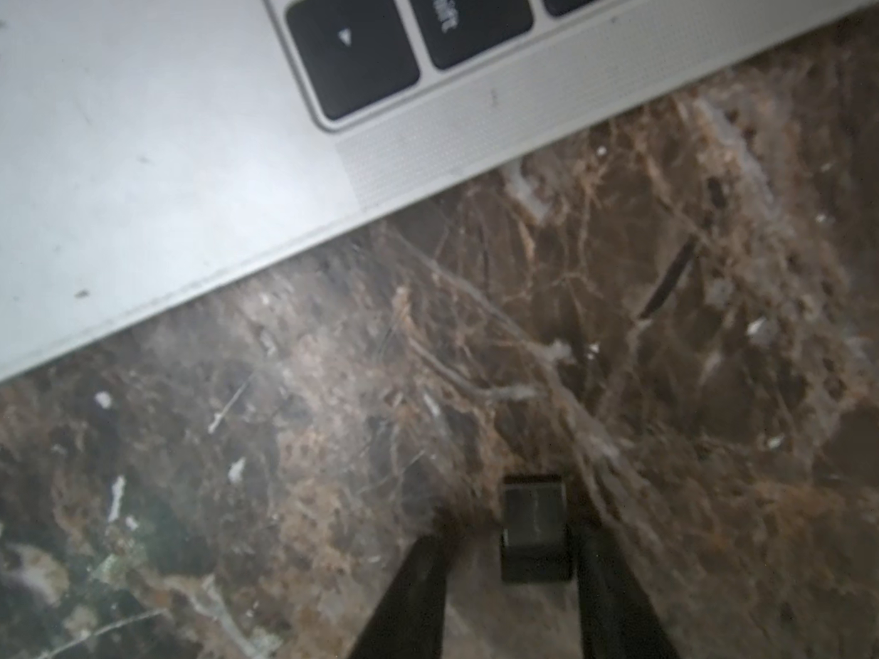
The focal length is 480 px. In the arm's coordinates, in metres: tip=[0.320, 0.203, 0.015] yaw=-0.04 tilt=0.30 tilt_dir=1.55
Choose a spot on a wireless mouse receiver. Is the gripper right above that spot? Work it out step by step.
Wireless mouse receiver: at (534, 529)
Where the gripper would land: (512, 559)
Error right in the image ≈ 0.005 m
Error up in the image ≈ 0.007 m
Image right, in the arm's axes = (cos(yaw), sin(yaw)) = (cos(-0.04), sin(-0.04)) = (0.999, -0.040)
Image up, in the arm's axes = (-sin(yaw), cos(yaw)) = (0.040, 0.999)
Move = error right · image right + error up · image up = 0.005 · (0.999, -0.040) + 0.007 · (0.040, 0.999) = (0.005, 0.007) m
Target = tip + move = (0.320, 0.203) + (0.005, 0.007) = (0.325, 0.210) m
Length of the move = √(0.005² + 0.007²) = 0.009 m
Lined up (within 0.02 m)? 0.009 < 0.02, so yes
